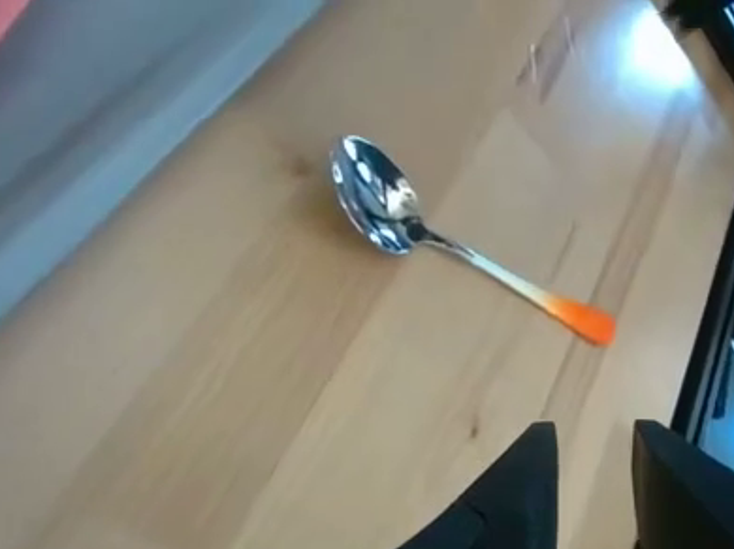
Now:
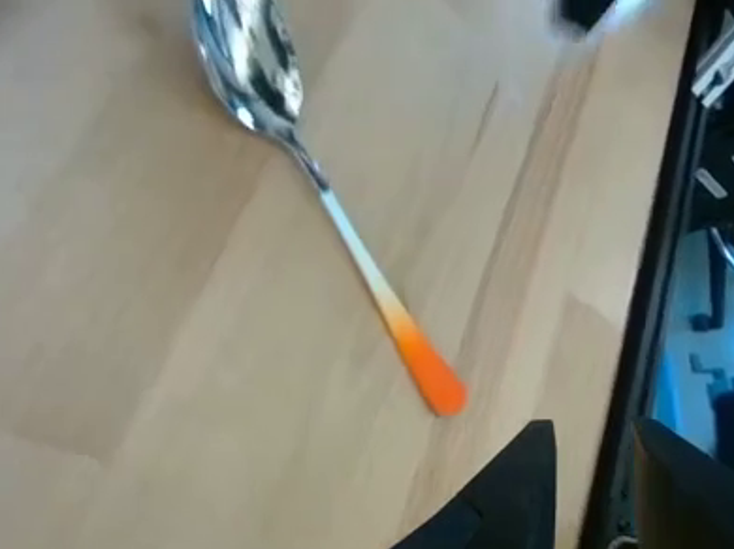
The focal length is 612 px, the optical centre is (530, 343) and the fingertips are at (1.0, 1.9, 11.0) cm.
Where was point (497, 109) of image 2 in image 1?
[576, 243]
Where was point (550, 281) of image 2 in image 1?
[602, 406]
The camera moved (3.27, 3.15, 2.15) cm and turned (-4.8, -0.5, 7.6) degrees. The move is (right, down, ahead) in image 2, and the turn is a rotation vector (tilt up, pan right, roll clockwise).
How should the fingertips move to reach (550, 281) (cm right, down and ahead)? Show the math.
In image 1: (602, 406)
Lens distortion: small
Corrected for the turn = (602, 406) rotated by (4.8, 0.5, -7.6) degrees = (611, 344)
Disparity in y = 344 - 281 = 63 px
Pixels from centre = 344 - 343 = 1 px
Depth = (focal length * move down - pixels from centre * move ahead) / disparity = (612 * 3.15 - 1 * 2.15) / 63 = (1927.8 - 2.15) / 63 = 1925.65 / 63 = 30.6 cm
Right of the camera = (x - centre x) * depth / focal length = (550 - 530) * 30.6 / 612 = 1.0 cm
Down from the camera = (y - centre y) * depth / focal length = (281 - 343) * 30.6 / 612 = -3.1 cm
Offset = (right, down, depth) - fingertips = (1.0, -3.1, 30.6) - (1.0, 1.9, 11.0) = (0.0, -5.0, 19.6) cm
If I closed now, would that point be between the fingertips? no
